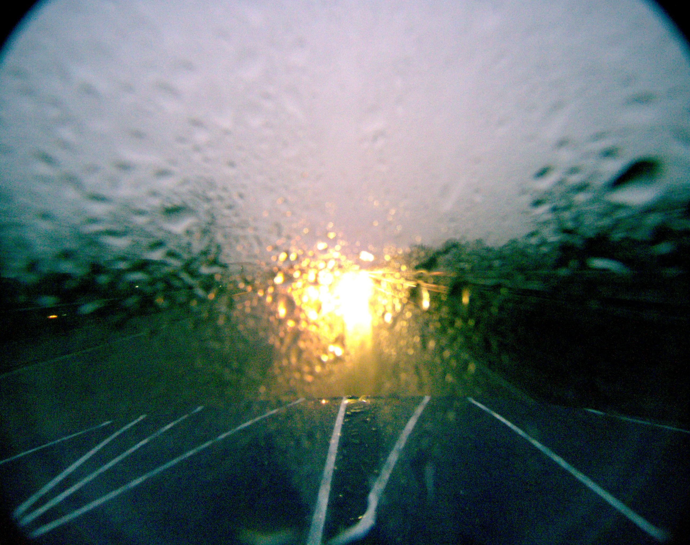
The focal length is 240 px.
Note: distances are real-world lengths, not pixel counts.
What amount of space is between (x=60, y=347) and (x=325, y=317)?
7.10 metres

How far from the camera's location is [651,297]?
3.13 meters

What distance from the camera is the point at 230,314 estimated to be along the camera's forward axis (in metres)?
10.3

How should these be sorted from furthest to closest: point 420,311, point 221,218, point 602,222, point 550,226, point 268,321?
point 550,226 → point 602,222 → point 221,218 → point 420,311 → point 268,321

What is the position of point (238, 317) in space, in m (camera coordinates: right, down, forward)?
(-4.20, 1.66, 9.43)

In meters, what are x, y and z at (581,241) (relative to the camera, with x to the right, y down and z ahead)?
(21.69, -3.11, 22.31)

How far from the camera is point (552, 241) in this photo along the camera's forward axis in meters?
23.8

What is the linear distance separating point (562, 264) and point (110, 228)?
3624 centimetres

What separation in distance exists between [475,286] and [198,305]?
14002 mm

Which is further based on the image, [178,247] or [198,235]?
[198,235]

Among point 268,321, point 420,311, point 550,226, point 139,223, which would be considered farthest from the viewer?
point 550,226

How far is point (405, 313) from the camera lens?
9226 millimetres

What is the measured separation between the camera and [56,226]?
648 inches

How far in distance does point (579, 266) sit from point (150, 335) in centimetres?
3122

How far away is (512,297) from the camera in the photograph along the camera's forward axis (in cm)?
602

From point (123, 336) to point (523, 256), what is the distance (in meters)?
76.8

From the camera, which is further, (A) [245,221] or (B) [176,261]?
(A) [245,221]

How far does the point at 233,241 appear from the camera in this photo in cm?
2268

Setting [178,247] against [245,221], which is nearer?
[178,247]

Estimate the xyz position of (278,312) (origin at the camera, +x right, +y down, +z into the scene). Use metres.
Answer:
(-2.96, 1.59, 10.51)

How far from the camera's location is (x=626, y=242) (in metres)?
24.9

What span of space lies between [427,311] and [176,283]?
694 inches

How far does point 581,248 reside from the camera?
74.1 feet
